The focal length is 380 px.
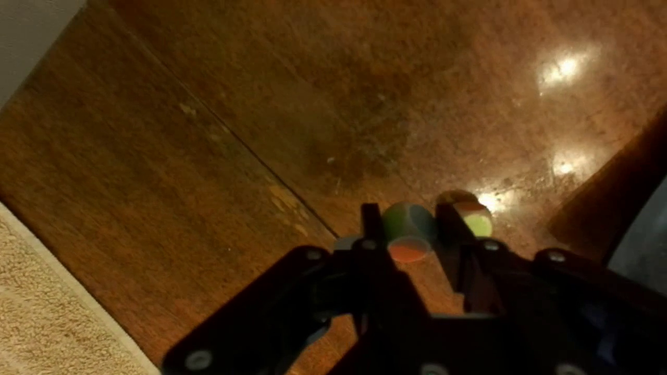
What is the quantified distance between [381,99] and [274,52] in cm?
6.2

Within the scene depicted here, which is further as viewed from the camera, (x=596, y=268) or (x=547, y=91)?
(x=547, y=91)

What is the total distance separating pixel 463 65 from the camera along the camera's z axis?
0.665 feet

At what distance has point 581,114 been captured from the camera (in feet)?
0.683

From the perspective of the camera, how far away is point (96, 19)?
0.202 meters

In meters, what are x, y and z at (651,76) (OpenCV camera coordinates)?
(0.166, -0.059, 0.201)

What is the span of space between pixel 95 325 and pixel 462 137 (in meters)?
0.260

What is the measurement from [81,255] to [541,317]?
260 millimetres

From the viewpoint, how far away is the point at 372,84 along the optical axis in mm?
207

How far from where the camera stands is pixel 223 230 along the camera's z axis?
0.235 meters

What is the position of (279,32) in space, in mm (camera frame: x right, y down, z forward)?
(-30, -82, 201)

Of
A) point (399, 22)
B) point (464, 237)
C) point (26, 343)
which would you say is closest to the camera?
point (464, 237)

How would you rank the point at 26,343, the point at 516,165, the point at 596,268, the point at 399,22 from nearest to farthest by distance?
the point at 596,268, the point at 399,22, the point at 516,165, the point at 26,343

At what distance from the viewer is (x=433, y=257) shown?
235 millimetres

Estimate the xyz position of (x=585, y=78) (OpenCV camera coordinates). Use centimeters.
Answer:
(13.2, -5.8, 20.3)

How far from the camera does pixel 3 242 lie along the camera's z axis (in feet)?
0.781

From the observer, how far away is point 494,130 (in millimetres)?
212

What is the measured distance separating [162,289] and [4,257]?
0.098m

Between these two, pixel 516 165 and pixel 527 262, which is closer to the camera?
pixel 527 262

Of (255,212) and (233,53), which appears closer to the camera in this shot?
(233,53)

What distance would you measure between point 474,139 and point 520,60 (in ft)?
0.153

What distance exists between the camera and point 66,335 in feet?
0.827

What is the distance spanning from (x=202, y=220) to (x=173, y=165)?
0.119 feet
